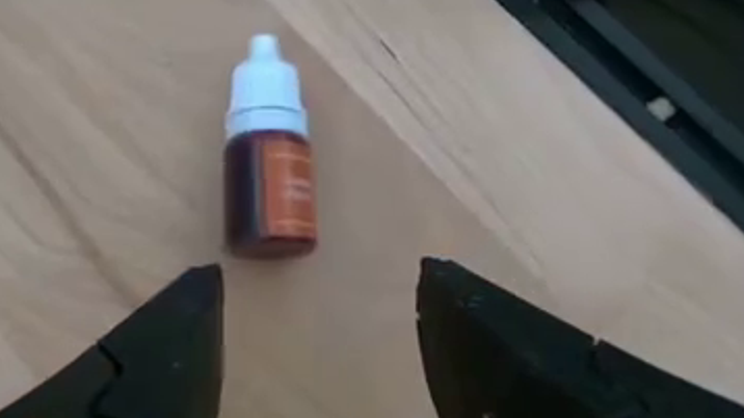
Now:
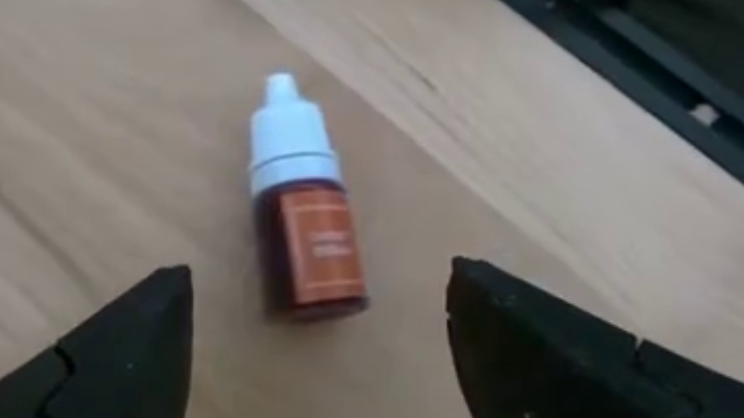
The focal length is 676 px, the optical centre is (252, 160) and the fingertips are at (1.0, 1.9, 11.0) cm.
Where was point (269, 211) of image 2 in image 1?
[240, 153]
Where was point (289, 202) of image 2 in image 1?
[261, 148]
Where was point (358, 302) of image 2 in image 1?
[309, 243]
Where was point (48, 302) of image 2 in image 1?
[24, 216]
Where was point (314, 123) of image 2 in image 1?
[290, 82]
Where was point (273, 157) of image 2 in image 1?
[251, 106]
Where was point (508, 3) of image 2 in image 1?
out of view
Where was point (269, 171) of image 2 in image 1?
[246, 118]
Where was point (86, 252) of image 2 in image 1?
[61, 176]
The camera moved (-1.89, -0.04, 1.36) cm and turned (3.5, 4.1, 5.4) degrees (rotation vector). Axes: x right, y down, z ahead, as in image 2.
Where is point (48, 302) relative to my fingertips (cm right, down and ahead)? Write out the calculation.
In image 1: (24, 216)
Lens distortion: small
With the camera's turn undone = (24, 216) rotated by (-3.5, -4.1, -5.4) degrees = (-25, 284)
Disparity in x = -25 - 48 = -73 px
Pixels from centre = -25 - 252 = -277 px
Depth = (focal length * move right - pixels from centre * move ahead) / disparity = (676 * (-1.89) - (-277) * 1.36) / (-73) = (-1277.64 - (-376.72)) / (-73) = -900.92 / (-73) = 12.3 cm
Right of the camera = (x - centre x) * depth / focal length = (48 - 252) * 12.3 / 676 = -3.7 cm
Down from the camera = (y - centre y) * depth / focal length = (302 - 160) * 12.3 / 676 = 2.6 cm
From the fingertips = (right, down, depth) - fingertips = (-3.7, 2.6, 12.3) - (1.0, 1.9, 11.0) = (-4.7, 0.7, 1.3) cm
Is that point where the fingertips would close? maybe
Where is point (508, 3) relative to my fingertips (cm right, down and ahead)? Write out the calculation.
In image 1: out of view, so can't triangulate
Depth ~ 15.6 cm
Right of the camera = (x - centre x) * depth / focal length = (508 - 252) * 15.6 / 676 = 5.9 cm
Down from the camera = (y - centre y) * depth / focal length = (3 - 160) * 15.6 / 676 = -3.6 cm
From the fingertips = (right, down, depth) - fingertips = (5.9, -3.6, 15.6) - (1.0, 1.9, 11.0) = (4.9, -5.5, 4.6) cm
Is that point where the fingertips would close? no
